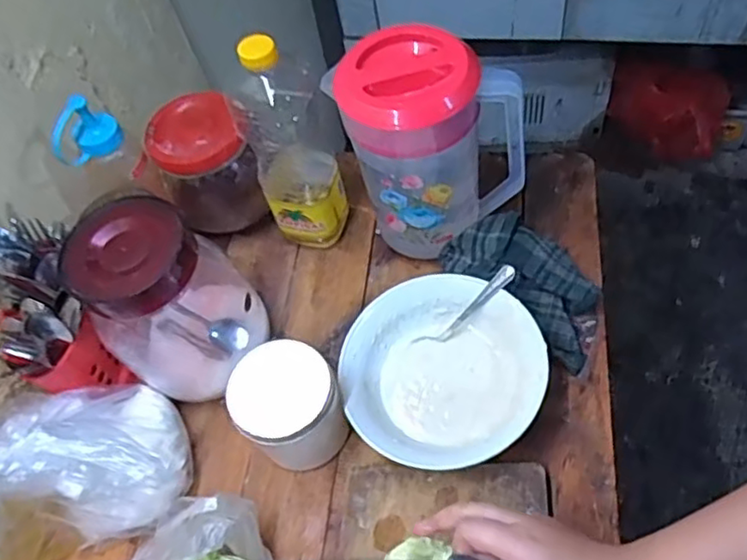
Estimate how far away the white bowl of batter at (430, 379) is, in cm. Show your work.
Edges: (337, 372), (550, 372)
Physical span ≈ 20.1 cm
Apparent span = 550 − 337 = 213 px
Focal length ≈ 640 px
Distance from the camera = focal length × physical span / apparent span = 640 × 20.1 / 213 = 60.4 cm
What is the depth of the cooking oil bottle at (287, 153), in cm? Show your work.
Edges: (251, 34), (333, 245)
Physical span ≈ 22.8 cm
Apparent span = √((333 − 251)² + (245 − 34)²) = 226 px
Distance from the camera = focal length × physical span / apparent span = 640 × 22.8 / 226 = 64.6 cm
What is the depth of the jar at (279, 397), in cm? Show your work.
Edges: (288, 339), (288, 470)
Physical span ≈ 12.0 cm
Apparent span = 470 − 339 = 131 px
Distance from the camera = focal length × physical span / apparent span = 640 × 12.0 / 131 = 58.6 cm
